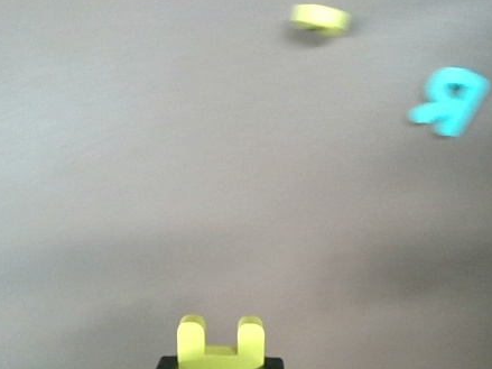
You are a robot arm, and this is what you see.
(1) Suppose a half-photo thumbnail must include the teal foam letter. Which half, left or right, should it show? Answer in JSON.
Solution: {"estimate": "right"}
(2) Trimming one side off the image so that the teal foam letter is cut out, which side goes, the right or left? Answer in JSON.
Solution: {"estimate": "right"}
